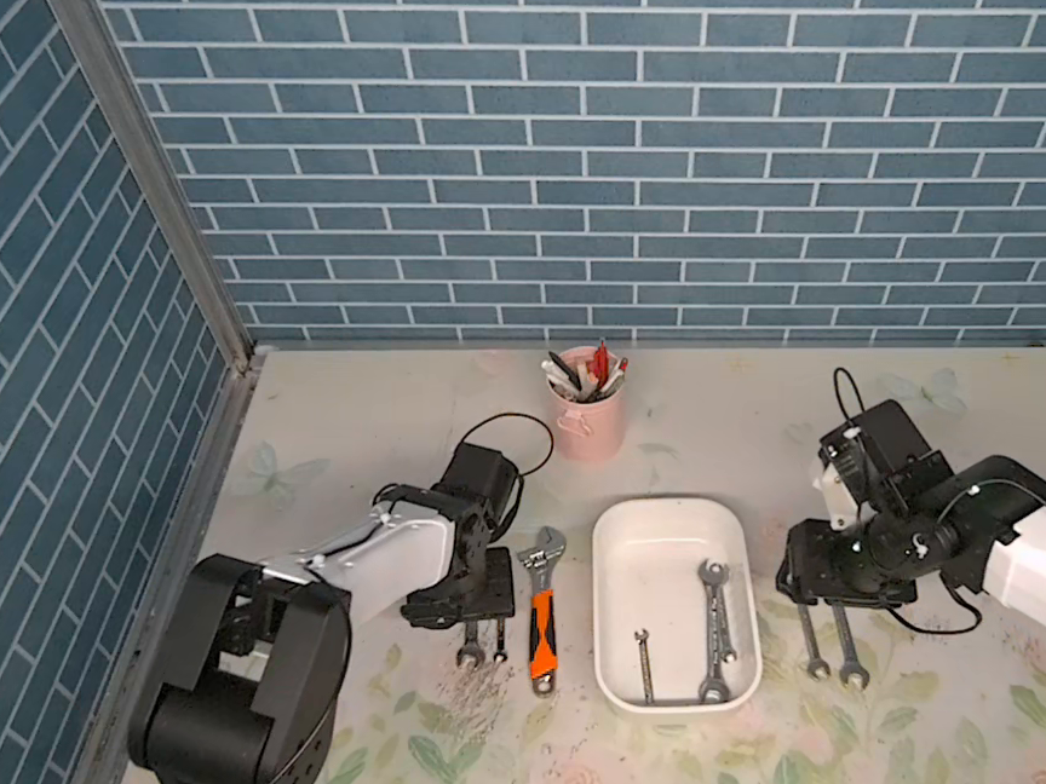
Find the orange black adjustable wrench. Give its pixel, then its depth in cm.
(550, 545), 101.9 cm
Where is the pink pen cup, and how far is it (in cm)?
(580, 431), 104.0 cm
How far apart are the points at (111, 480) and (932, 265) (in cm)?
101.8
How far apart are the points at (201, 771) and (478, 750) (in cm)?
42.4
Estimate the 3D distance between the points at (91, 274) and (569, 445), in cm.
54.6
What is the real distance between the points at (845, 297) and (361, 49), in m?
0.670
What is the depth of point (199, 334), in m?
1.183
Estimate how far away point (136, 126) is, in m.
0.979
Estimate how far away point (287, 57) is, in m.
0.947
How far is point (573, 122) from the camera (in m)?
1.007
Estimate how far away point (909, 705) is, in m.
0.912
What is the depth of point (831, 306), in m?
1.221
